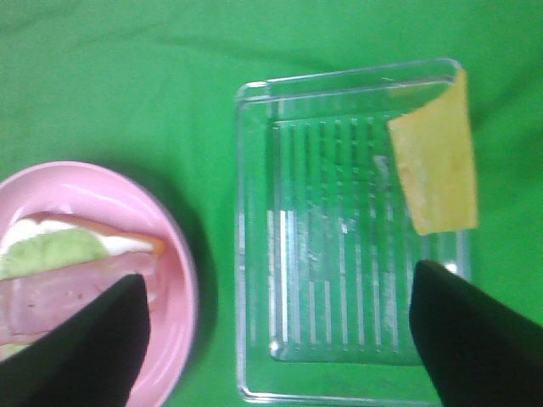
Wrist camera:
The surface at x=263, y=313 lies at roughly 305mm from the camera.
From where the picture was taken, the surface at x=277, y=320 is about 302mm away.
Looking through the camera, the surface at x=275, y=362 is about 302mm away.
